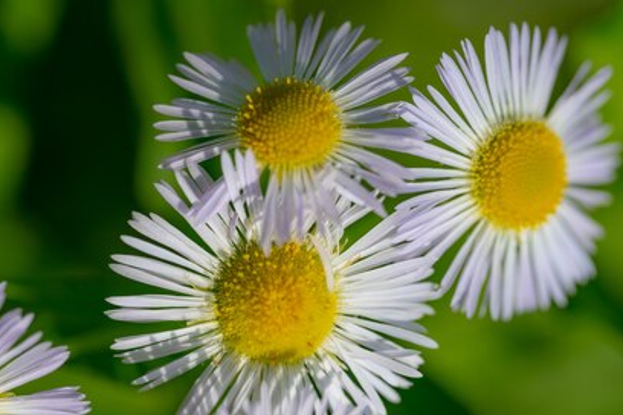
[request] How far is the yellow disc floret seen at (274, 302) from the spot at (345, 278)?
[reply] About 0.5 cm, straight-line.
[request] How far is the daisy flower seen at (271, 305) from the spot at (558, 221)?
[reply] About 1.9 cm, straight-line.
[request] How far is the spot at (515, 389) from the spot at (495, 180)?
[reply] About 2.4 cm, straight-line.
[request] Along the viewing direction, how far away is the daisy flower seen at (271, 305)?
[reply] Roughly 8.8 cm from the viewpoint.
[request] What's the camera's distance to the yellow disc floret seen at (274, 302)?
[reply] 8.8 cm, roughly.
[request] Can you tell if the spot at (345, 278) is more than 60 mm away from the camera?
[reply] yep
